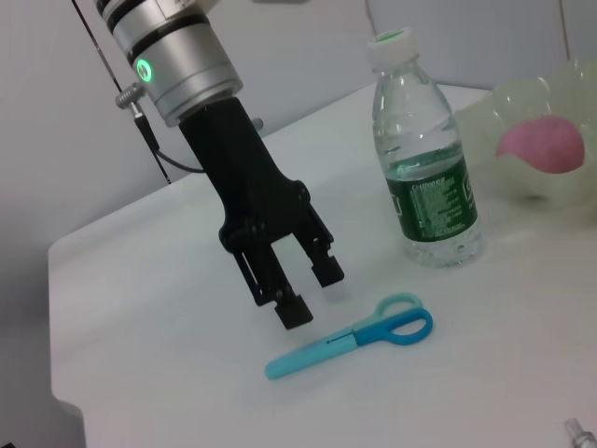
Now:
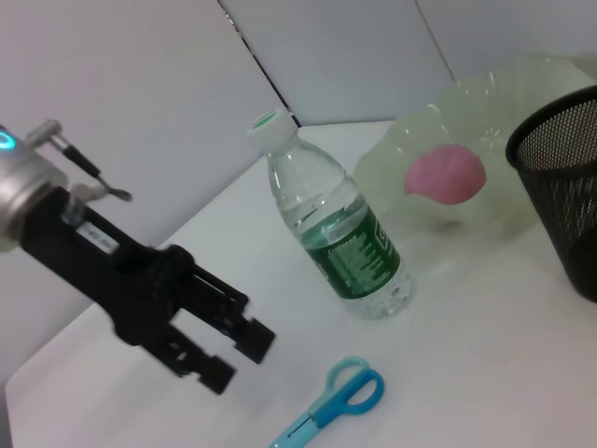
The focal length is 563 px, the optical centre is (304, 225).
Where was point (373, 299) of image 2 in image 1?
[439, 247]
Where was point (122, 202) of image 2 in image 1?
hidden
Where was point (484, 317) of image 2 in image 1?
[551, 289]
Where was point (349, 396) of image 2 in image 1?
[395, 326]
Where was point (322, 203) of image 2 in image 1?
[420, 136]
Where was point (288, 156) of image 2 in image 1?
[401, 80]
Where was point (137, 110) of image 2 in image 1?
[237, 19]
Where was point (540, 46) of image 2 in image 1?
out of view
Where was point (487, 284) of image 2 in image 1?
[561, 260]
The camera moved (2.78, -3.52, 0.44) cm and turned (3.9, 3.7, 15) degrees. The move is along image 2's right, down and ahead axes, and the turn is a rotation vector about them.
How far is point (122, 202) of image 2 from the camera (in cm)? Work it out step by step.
In image 1: hidden, so can't triangulate
Estimated depth ≈ 88.3 cm
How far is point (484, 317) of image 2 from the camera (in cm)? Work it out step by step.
In image 1: (551, 289)
Lens distortion: small
Without the rotation = (551, 289) rotated by (-3.9, -3.7, -15) degrees = (523, 265)
Shift in y = 265 − 317 = -52 px
Pixels from centre = 265 − 225 = 40 px
Depth = (focal length × move down − pixels from centre × move ahead) / shift = (563 × (-3.52) − 40 × 0.44) / (-52) = (-1981.76 − 17.6) / (-52) = -1999.36 / (-52) = 38.4 cm
